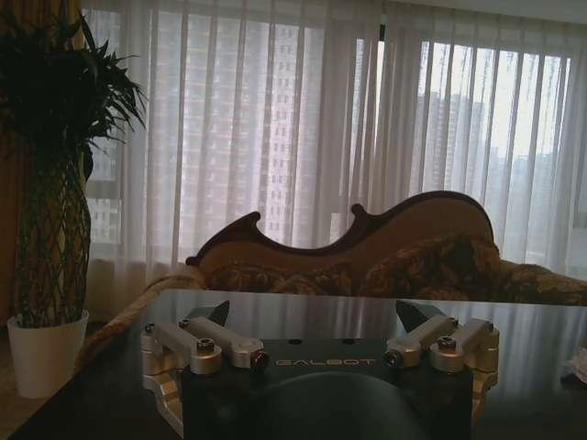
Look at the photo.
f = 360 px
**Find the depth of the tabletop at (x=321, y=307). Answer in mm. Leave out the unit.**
621

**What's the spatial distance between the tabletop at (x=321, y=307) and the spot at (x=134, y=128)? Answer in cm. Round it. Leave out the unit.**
222

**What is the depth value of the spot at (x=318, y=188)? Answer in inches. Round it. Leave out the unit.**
100

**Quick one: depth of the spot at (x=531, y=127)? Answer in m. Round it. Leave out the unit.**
2.66

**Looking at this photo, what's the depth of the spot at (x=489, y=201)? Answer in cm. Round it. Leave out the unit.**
266

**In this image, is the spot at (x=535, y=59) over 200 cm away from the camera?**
yes

